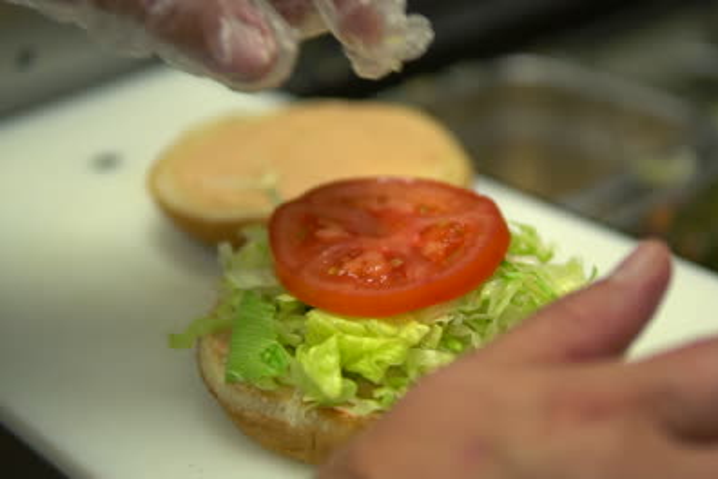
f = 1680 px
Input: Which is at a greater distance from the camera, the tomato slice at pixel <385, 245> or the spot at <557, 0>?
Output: spot at <557, 0>
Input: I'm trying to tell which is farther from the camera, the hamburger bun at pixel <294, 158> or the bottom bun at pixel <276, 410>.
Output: hamburger bun
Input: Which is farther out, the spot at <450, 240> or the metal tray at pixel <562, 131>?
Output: metal tray at pixel <562, 131>
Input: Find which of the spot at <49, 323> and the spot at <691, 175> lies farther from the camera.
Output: spot at <691, 175>
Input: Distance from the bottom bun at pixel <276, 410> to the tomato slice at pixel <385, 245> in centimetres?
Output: 6.1
